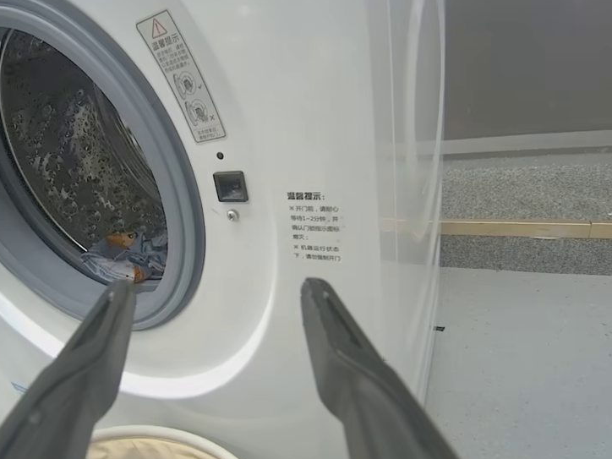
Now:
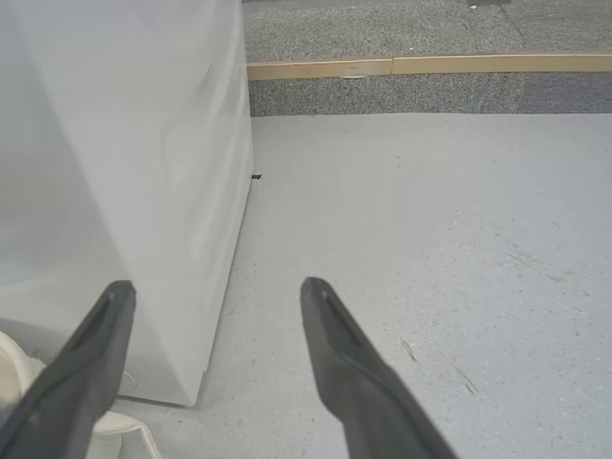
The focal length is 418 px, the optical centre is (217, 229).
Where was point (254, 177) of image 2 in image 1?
[438, 328]
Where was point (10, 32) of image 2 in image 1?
[365, 270]
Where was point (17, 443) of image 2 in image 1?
on the gripper
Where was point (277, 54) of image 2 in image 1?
[458, 210]
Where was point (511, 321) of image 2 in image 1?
out of view
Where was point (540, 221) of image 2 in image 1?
out of view
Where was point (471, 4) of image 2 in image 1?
out of view
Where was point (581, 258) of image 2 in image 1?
out of view
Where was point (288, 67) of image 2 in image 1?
[471, 223]
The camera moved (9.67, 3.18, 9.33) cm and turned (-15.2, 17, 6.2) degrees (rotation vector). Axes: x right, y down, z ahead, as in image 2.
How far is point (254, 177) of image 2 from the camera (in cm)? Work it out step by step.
Match in image 1: (438, 328)
Lens distortion: small
With the camera's turn undone = (438, 328) rotated by (15.2, -17, -6.2) degrees = (297, 195)
Shift in x = 297 - 254 = 43 px
Pixels from centre = 297 - 217 = 80 px
Depth = (focal length * move right - pixels from centre * move ahead) / shift = (418 * 9.67 - 80 * 9.33) / 43 = (4042.06 - 746.4) / 43 = 3295.66 / 43 = 76.6 cm
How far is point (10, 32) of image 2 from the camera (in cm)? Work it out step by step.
Match in image 1: (365, 270)
Lens distortion: small
With the camera's turn undone = (365, 270) rotated by (15.2, -17, -6.2) degrees = (233, 150)
Shift in x = 233 - 10 = 223 px
Pixels from centre = 233 - 217 = 16 px
Depth = (focal length * move right - pixels from centre * move ahead) / shift = (418 * 9.67 - 16 * 9.33) / 223 = (4042.06 - 149.28) / 223 = 3892.78 / 223 = 17.5 cm
